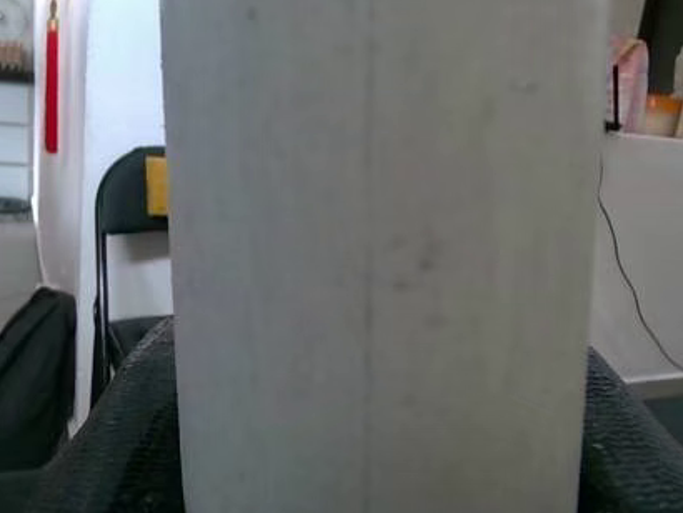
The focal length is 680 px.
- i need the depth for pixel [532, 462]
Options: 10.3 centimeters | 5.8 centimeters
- 5.8 centimeters
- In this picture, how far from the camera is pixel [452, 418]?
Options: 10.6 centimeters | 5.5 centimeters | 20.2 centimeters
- 5.5 centimeters
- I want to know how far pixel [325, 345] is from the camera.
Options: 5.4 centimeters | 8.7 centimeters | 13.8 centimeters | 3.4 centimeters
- 5.4 centimeters
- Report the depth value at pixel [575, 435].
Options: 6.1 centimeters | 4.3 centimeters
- 6.1 centimeters
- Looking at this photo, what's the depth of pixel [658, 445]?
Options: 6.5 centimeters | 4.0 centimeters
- 6.5 centimeters
